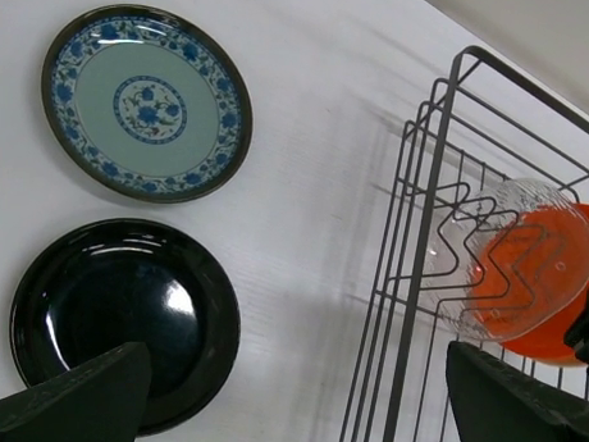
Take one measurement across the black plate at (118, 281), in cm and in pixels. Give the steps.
True size ~ 15.0 cm
Edges: (25, 274), (232, 363)
Apparent size = sqrt((232 - 25)**2 + (363 - 274)**2) = 225 px
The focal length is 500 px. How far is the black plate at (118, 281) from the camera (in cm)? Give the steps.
Depth = focal length * true size / apparent size = 500 * 15.0 / 225 = 33.3 cm
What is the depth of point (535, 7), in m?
0.52
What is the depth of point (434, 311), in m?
0.49
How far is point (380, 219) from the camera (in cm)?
46.9
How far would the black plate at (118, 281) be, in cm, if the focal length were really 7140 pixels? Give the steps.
Depth = focal length * true size / apparent size = 7140 * 15.0 / 225 = 476.0 cm
